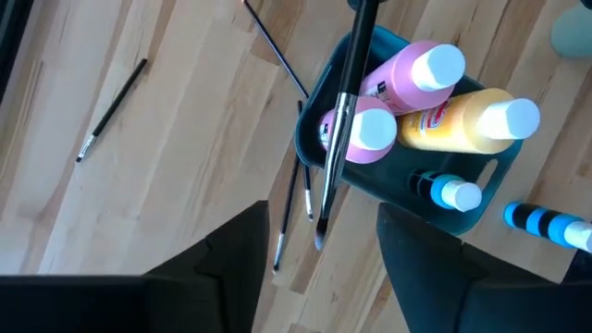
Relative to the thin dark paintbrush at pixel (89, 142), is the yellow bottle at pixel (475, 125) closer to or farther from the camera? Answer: closer
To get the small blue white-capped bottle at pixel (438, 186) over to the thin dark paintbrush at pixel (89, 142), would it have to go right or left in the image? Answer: left
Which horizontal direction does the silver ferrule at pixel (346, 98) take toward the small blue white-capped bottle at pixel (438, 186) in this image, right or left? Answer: right
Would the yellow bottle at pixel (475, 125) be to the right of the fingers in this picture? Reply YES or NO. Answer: YES
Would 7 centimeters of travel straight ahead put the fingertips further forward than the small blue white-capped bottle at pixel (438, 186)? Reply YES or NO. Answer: NO
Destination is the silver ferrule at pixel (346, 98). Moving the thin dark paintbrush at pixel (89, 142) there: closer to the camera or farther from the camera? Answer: closer
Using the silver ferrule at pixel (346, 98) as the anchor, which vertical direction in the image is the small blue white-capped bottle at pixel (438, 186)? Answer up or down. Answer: down
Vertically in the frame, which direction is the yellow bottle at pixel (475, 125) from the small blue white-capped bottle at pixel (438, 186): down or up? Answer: up
